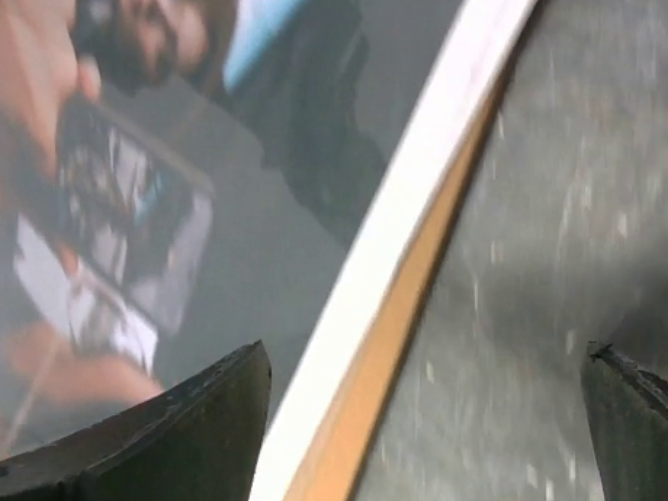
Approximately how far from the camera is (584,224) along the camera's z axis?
0.145 metres

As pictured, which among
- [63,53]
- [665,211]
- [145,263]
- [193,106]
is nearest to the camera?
[665,211]

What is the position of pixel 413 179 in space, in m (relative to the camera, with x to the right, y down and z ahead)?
(0.022, -0.019, 0.173)

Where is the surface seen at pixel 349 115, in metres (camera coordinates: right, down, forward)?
(0.005, -0.039, 0.187)

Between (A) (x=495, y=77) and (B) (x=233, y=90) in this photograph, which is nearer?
(A) (x=495, y=77)

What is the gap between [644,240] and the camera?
13.6 cm

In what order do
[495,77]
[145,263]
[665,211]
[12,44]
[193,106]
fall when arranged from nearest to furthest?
[665,211] → [495,77] → [193,106] → [145,263] → [12,44]

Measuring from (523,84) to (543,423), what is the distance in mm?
87

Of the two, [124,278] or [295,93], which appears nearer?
[295,93]

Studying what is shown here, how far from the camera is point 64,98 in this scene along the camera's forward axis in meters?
0.290

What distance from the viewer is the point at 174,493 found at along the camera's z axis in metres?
0.097

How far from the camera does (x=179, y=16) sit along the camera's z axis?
23.2 centimetres

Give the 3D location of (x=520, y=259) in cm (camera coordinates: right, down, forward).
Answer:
(4.8, 0.2, 15.7)

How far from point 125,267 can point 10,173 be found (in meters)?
0.099

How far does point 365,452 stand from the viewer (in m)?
0.200

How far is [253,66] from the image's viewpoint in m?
0.211

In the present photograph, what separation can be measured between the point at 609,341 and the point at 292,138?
0.372ft

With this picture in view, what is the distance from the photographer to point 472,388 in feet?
0.560

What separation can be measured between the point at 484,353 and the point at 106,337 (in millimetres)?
186

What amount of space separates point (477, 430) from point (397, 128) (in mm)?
88

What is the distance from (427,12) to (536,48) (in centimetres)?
3.3

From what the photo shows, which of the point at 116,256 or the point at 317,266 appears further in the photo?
the point at 116,256

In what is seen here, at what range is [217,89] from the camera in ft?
0.732
